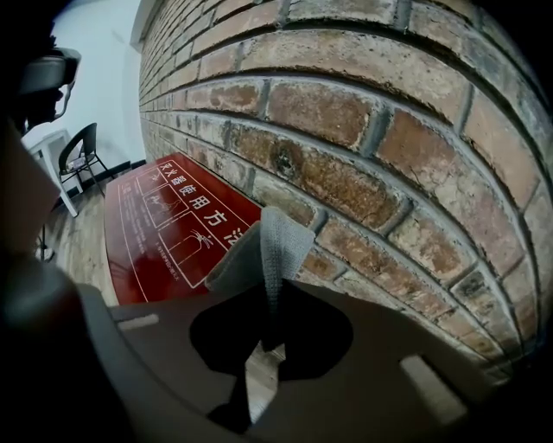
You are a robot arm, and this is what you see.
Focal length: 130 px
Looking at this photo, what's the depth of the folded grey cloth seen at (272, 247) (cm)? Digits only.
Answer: 10
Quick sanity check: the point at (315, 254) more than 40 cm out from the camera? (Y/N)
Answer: N
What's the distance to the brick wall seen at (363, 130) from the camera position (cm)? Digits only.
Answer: 8
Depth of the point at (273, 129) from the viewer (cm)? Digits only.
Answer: 13
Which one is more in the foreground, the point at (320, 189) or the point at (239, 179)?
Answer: point at (320, 189)
